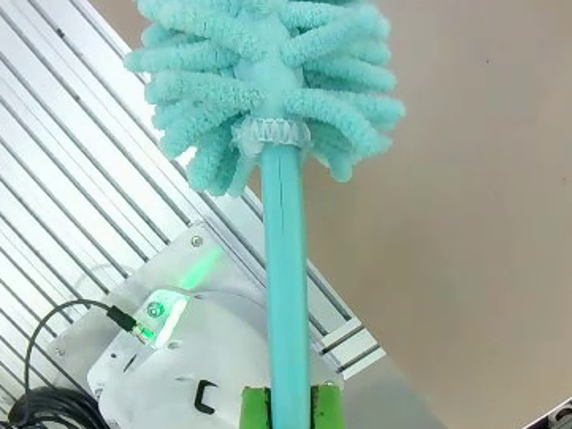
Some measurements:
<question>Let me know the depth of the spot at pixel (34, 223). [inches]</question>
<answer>21.3 in</answer>
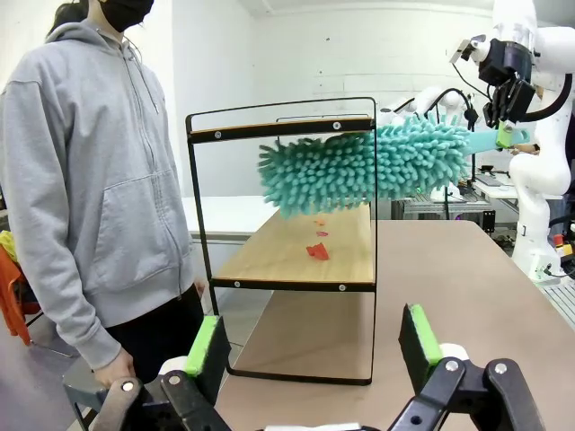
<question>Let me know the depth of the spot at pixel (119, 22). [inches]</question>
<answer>20.7 in</answer>
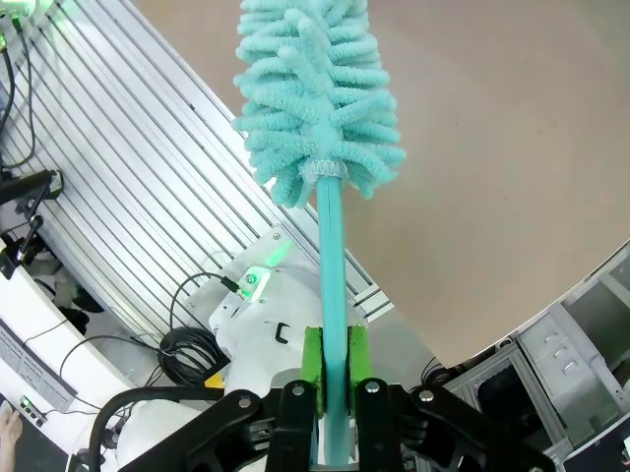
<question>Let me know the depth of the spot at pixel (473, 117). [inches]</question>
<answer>13.1 in</answer>
